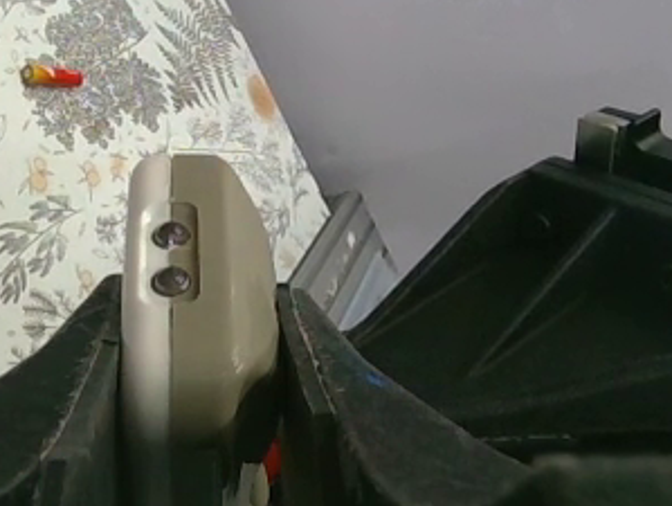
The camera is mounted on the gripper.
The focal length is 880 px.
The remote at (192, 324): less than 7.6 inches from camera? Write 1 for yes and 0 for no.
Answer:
1
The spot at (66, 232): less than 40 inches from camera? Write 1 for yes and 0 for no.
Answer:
1
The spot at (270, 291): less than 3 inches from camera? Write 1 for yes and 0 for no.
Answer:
0
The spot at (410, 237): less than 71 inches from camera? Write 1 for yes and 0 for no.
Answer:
1
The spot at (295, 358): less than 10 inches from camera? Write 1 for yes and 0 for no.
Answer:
1
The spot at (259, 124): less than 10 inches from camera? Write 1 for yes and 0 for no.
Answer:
0
